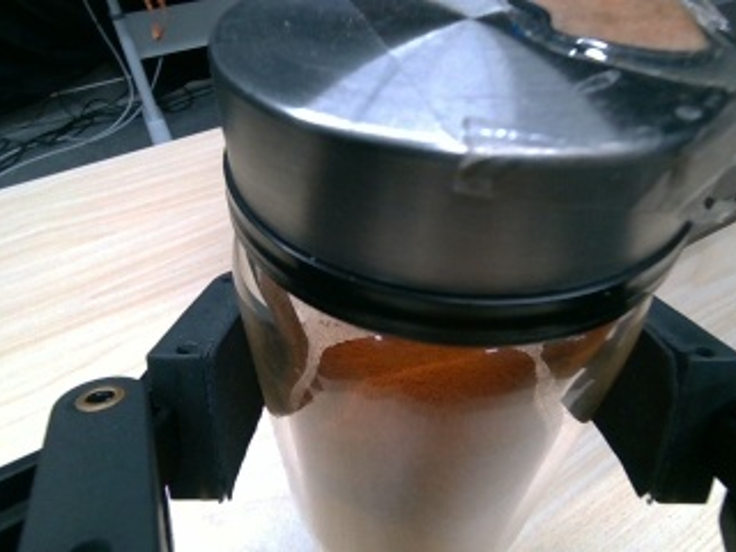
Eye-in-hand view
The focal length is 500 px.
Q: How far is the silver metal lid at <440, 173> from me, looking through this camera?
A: approx. 44 millimeters
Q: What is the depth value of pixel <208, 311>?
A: approx. 83 millimeters
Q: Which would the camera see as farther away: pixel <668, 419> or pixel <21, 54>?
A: pixel <21, 54>
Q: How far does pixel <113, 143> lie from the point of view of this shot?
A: approx. 1758 millimeters
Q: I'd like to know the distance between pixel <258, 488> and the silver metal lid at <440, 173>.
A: approx. 196 millimeters
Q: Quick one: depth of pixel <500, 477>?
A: approx. 74 millimeters
